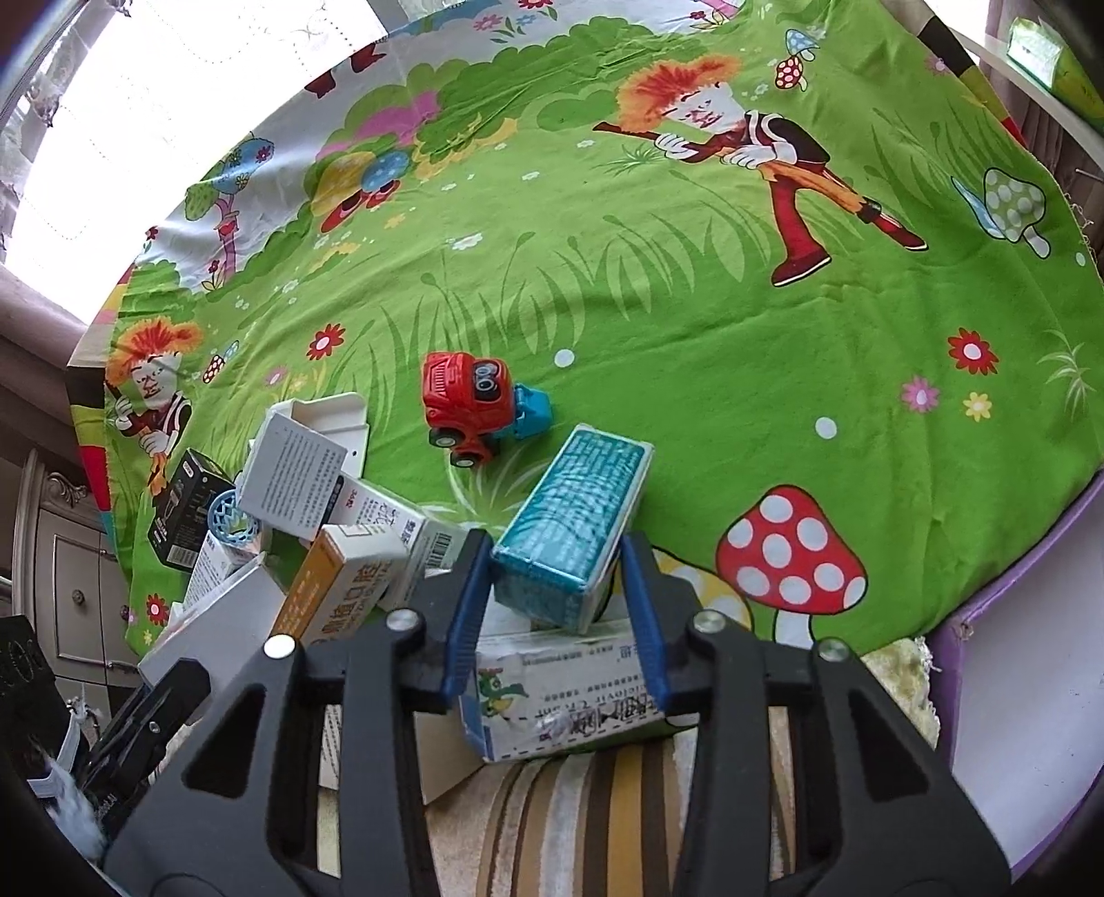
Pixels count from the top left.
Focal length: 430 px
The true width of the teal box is 3 centimetres.
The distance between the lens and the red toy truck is 15 centimetres.
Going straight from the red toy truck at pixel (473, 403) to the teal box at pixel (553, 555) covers 7 centimetres.
